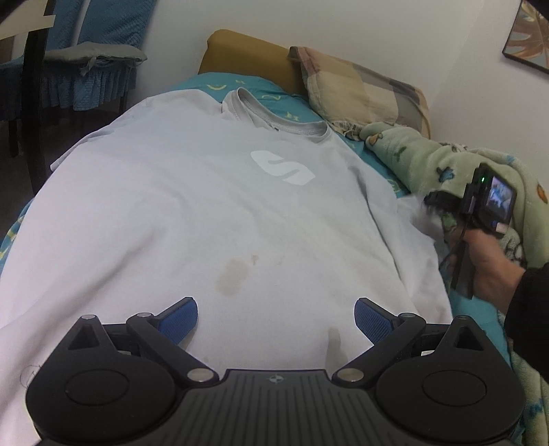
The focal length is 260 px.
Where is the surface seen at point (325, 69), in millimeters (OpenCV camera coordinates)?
(171, -600, 747)

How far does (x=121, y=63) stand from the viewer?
2.183 ft

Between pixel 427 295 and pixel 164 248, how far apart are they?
29.0cm

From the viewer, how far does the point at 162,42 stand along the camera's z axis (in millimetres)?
795

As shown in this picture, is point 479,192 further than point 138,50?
No

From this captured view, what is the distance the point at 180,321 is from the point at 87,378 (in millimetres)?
74

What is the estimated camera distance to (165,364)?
65 mm

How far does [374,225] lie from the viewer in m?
0.329

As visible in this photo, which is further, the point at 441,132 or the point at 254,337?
the point at 441,132

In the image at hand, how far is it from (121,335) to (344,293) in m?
0.184

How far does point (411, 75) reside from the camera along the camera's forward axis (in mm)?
945

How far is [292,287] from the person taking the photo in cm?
20.6

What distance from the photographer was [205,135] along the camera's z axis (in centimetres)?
33.8

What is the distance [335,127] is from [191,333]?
0.758 meters

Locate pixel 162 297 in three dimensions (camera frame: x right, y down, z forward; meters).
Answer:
(-0.077, 0.039, 0.158)

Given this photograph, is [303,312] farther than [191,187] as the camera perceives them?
No

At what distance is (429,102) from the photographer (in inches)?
40.83

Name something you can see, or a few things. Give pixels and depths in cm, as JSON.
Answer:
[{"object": "beige patchwork pillow", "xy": [360, 89], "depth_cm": 78.6}, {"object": "pale grey-white cotton T-shirt", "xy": [213, 213], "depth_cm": 23.3}, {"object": "mustard-brown headboard", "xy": [247, 55], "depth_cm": 78.2}]
